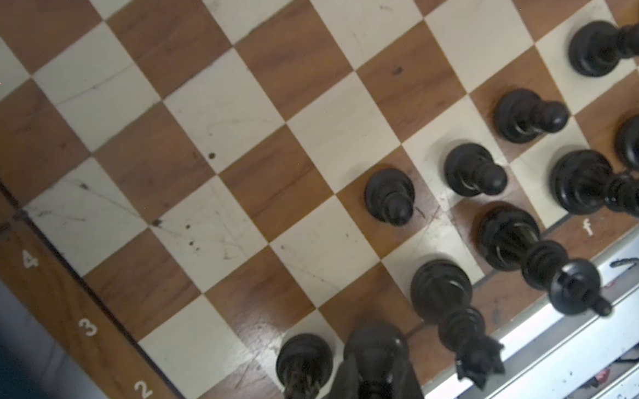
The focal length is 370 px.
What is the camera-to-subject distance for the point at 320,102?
0.11 meters

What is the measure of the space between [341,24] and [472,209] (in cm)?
6.8

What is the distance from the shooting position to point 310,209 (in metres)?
0.12

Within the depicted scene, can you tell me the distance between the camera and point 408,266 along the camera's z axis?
12.0 centimetres

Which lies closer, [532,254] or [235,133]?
[532,254]

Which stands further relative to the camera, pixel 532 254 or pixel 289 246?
pixel 289 246

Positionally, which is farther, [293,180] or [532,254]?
[293,180]

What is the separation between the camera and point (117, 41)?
0.11m

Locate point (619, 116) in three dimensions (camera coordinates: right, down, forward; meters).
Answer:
(0.099, -0.025, 0.106)

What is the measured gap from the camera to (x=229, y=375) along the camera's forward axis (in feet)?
0.43

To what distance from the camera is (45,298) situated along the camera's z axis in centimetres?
12.9

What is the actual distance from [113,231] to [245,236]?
0.04 m

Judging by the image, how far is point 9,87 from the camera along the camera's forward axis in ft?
0.39

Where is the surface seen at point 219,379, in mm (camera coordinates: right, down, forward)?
(-31, 54, 131)

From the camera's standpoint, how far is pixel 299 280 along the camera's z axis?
0.12 m

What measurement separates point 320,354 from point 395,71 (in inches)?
3.36

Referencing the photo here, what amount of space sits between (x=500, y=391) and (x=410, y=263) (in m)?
0.07

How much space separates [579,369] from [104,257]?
0.18 meters

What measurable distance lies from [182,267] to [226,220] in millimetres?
20

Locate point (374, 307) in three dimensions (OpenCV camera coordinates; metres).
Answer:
(0.019, 0.033, 0.124)

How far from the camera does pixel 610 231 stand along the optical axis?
0.374ft
